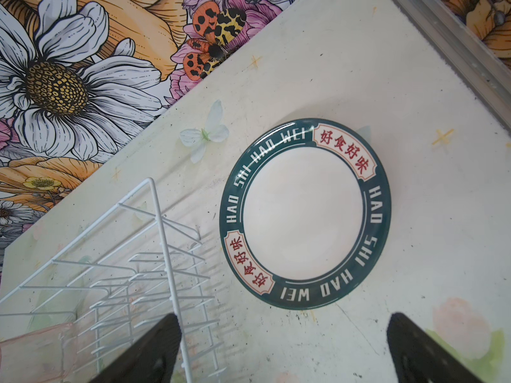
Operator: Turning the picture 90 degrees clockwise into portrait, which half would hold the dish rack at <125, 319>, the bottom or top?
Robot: Top.
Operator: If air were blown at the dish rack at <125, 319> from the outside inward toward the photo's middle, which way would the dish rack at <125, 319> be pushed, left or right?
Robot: Right.
